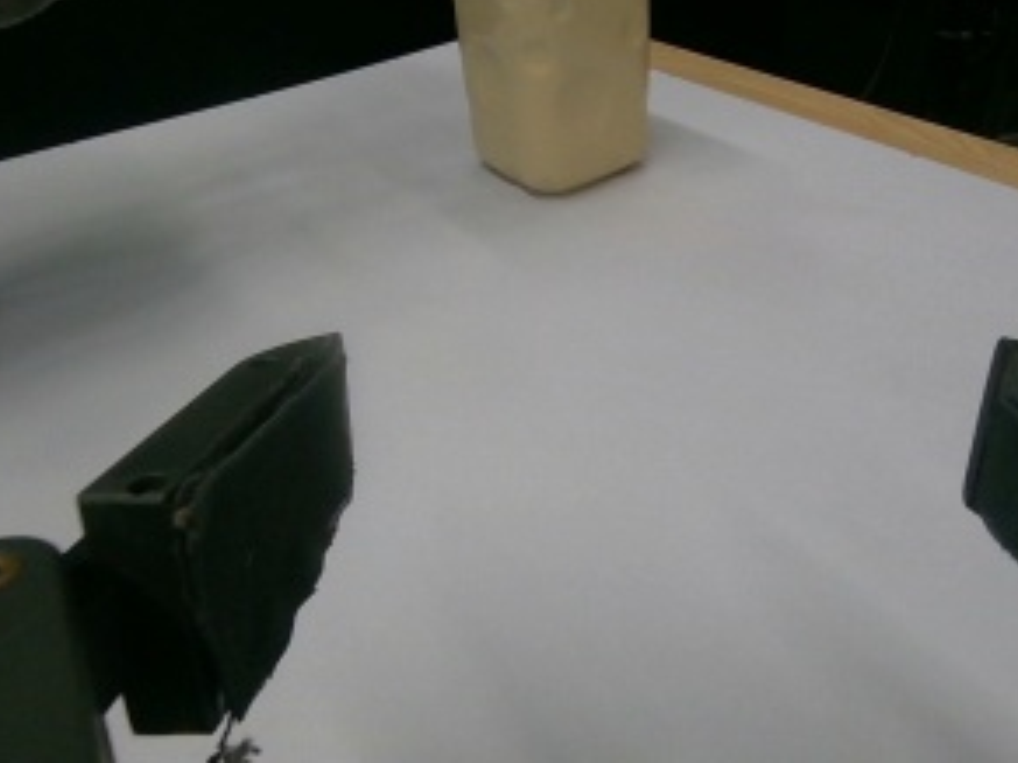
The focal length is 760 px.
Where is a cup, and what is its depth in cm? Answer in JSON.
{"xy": [550, 1], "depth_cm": 35.1}
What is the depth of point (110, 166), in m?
0.487
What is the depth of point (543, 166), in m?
0.402
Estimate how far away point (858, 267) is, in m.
0.349
